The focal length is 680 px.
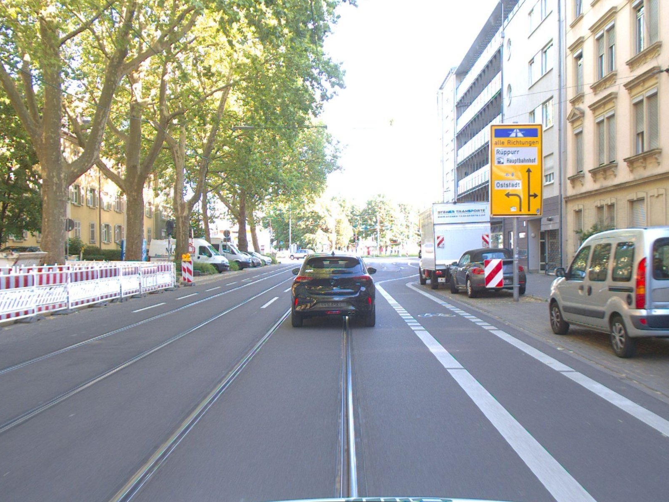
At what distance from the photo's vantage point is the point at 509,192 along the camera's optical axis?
18971mm

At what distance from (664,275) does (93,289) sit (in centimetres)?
1517

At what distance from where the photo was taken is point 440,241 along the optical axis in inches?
989

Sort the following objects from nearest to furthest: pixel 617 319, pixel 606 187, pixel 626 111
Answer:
pixel 617 319
pixel 626 111
pixel 606 187

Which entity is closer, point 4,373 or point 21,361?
point 4,373

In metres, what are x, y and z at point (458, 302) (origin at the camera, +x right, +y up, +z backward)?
(3.57, -1.42, -19.28)

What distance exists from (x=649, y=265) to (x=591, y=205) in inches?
826

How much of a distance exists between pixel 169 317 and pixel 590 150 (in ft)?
67.2

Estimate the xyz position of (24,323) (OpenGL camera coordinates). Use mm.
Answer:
(-6970, -1542, -15516)

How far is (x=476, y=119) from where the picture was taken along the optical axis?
2231 inches

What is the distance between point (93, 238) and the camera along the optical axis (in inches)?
2386

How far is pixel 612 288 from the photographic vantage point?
9873 millimetres

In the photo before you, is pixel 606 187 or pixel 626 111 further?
pixel 606 187

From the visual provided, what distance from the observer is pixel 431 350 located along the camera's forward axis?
10.2 meters

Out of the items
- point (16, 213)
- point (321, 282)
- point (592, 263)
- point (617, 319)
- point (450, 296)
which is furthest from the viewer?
point (16, 213)

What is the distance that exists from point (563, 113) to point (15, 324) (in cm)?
2600

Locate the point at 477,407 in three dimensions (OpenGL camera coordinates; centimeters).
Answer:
(141, -146, -658)

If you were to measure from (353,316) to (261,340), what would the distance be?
1965mm

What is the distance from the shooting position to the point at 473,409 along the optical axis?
6.49 meters

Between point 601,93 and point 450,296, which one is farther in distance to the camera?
point 601,93

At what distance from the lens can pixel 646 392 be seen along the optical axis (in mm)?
7340

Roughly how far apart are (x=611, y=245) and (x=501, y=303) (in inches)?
343

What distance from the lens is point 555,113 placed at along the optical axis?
109 ft
